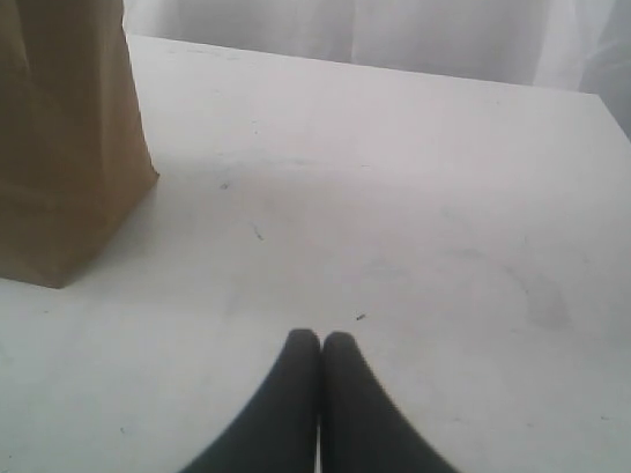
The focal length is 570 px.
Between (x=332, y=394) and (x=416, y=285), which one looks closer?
(x=332, y=394)

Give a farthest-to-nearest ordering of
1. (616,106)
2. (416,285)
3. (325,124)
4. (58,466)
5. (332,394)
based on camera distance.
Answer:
(616,106)
(325,124)
(416,285)
(58,466)
(332,394)

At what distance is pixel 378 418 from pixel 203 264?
0.994 feet

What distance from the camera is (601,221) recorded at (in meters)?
0.44

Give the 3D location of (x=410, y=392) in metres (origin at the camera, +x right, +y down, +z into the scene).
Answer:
(0.050, 0.082, 0.302)

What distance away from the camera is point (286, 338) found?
1.077 ft

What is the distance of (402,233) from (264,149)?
6.23 inches

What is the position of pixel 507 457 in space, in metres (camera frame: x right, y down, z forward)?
(0.092, 0.105, 0.275)

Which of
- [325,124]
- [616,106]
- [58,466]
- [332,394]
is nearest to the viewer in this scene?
[332,394]

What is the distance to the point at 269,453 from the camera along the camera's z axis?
0.07m

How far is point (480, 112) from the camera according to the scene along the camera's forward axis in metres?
0.59

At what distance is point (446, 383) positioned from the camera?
308mm

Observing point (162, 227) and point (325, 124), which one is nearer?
point (162, 227)

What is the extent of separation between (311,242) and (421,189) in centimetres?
11.9

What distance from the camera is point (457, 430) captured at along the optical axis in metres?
0.29

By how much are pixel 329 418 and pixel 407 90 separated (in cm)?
58.0

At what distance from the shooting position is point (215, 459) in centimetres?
7.2

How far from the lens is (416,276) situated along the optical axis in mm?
377

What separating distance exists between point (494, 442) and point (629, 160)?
363 mm

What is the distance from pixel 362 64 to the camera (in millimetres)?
735

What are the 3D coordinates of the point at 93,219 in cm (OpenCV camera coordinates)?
(-13.5, -1.1, 34.9)

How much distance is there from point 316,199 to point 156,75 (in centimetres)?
28.8

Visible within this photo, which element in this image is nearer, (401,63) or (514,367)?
(514,367)
